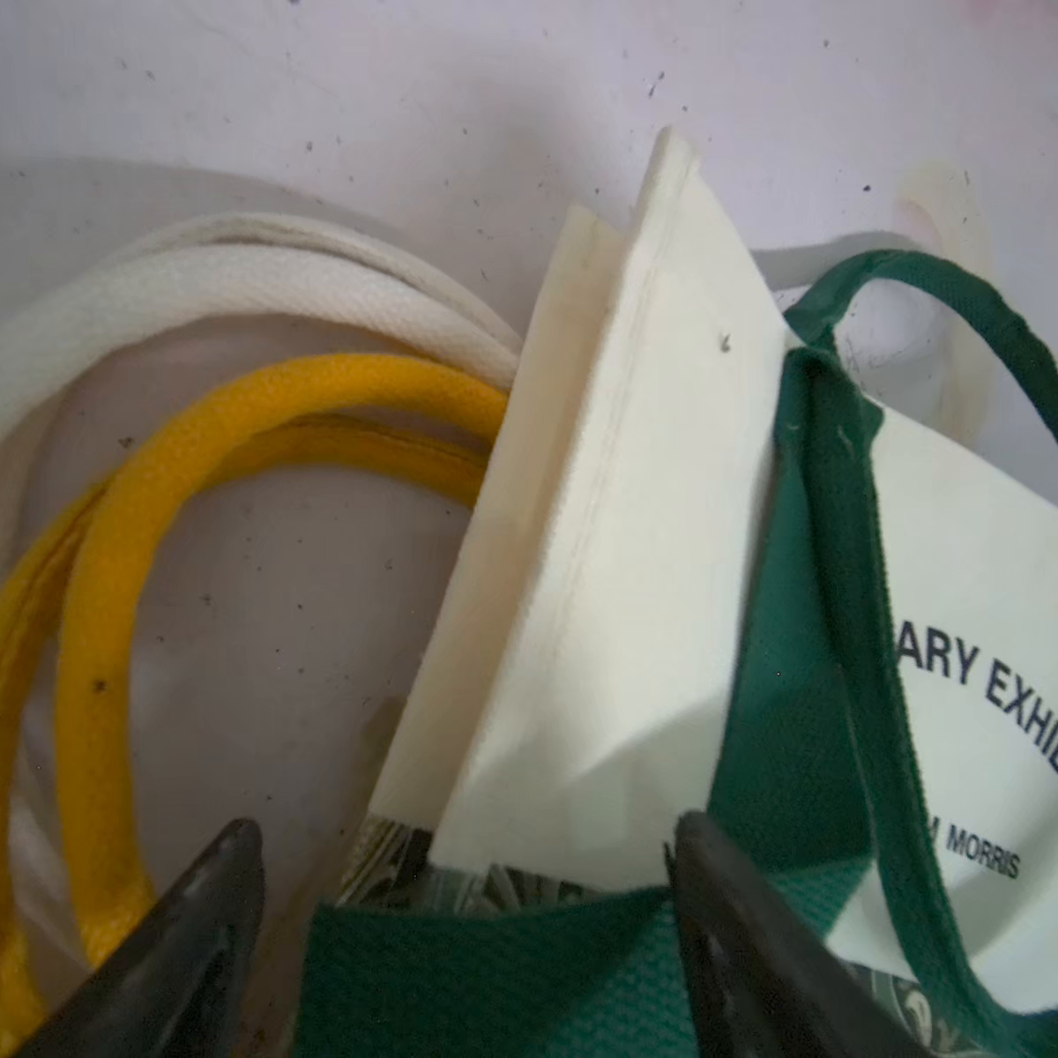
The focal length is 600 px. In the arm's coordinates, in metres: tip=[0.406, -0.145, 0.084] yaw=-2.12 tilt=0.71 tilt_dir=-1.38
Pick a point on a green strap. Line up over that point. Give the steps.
Green strap: at (836, 472)
Spot straight below the gripper: (331, 723)
Offset right in the image ≈ 0.101 m
Offset up in the image ≈ 0.058 m
Image right, in the arm's axes = (cos(yaw), sin(yaw)) = (cos(-2.12), sin(-2.12)) = (-0.522, -0.853)
Image up, in the arm's axes = (-sin(yaw), cos(yaw)) = (0.853, -0.522)
Move = offset right × image right + offset up × image up = 0.101 × (-0.522, -0.853) + 0.058 × (0.853, -0.522) = (-0.003, -0.116) m
New position = tip + move = (0.406, -0.145) + (-0.003, -0.116) = (0.403, -0.261) m
Distance to move = √((-0.003)² + (-0.116)²) = 0.116 m
Lined up already (within 0.02 m)? 0.116 ≥ 0.02, so no
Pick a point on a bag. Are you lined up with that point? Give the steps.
Bag: at (1047, 802)
Spot straight below the gripper: (331, 723)
Offset right in the image ≈ 0.208 m
Offset up in the image ≈ -0.039 m
Image right, in the arm's axes = (cos(yaw), sin(yaw)) = (cos(-2.12), sin(-2.12)) = (-0.522, -0.853)
Image up, in the arm's axes = (-sin(yaw), cos(yaw)) = (0.853, -0.522)
Move = offset right × image right + offset up × image up = 0.208 × (-0.522, -0.853) + (-0.039) × (0.853, -0.522) = (-0.142, -0.157) m
New position = tip + move = (0.406, -0.145) + (-0.142, -0.157) = (0.264, -0.302) m
Distance to move = √((-0.142)² + (-0.157)²) = 0.212 m
Lined up (within 0.02 m)? 0.212 ≥ 0.02, so no
